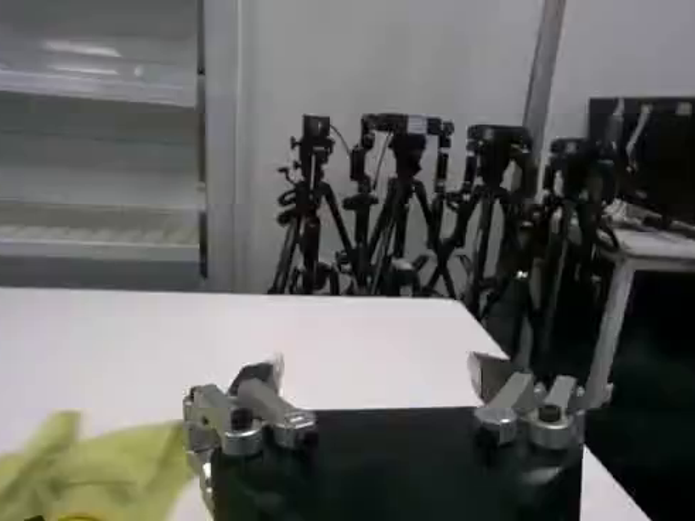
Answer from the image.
Pixel [316, 27] farther than pixel [360, 399] by? (in feet) Leave out the unit.
3.7
Looking at this photo, is pixel [297, 402] farther from the camera than pixel [491, 197]?
no
Of the two, pixel [382, 104] and pixel [220, 225], which one is farther back?
pixel [382, 104]
Tell me how far into the scene pixel [498, 172] sits, measured from the camera. (in feet) Leave out the unit.
4.5
How distant is pixel [498, 172] from pixel [360, 399]? (in feet) Leave out the unit.
3.5
